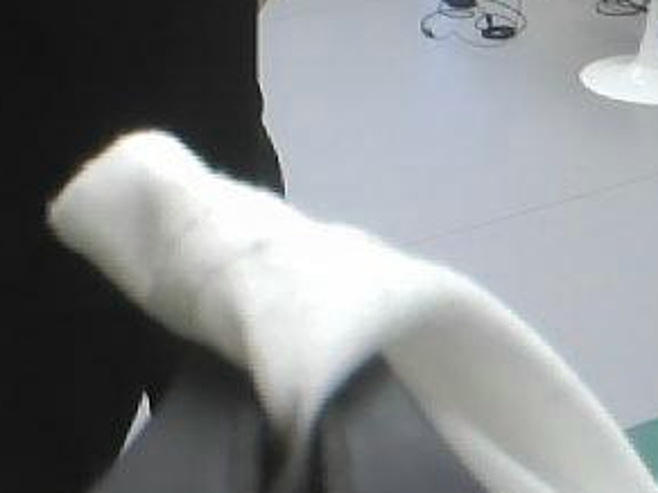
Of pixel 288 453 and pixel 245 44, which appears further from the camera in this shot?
pixel 245 44

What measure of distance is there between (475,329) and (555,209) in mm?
2944

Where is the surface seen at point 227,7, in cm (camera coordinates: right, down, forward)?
(-9.6, -22.5, 103.9)

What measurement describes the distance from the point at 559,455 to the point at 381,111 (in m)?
3.51

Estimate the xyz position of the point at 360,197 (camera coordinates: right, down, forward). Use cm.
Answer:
(8.8, -13.4, 311.0)

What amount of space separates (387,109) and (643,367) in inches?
57.71

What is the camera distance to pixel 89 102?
102.0cm

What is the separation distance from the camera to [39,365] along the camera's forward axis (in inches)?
45.94

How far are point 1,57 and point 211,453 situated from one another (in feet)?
3.13

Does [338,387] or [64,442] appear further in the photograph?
[64,442]

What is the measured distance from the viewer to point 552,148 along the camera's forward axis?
3317 mm

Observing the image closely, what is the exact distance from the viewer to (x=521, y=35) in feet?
13.71

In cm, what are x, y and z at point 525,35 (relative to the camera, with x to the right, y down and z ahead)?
(74.2, -79.3, 417.4)

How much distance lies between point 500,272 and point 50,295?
1758mm

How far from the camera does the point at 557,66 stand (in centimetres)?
388.7

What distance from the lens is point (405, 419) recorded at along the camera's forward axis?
0.303ft

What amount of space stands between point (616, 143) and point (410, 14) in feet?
4.53

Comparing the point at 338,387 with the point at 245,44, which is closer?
the point at 338,387

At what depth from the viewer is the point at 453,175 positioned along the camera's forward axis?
10.505ft

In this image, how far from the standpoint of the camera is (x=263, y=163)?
3.921ft

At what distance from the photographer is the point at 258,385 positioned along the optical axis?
0.10m
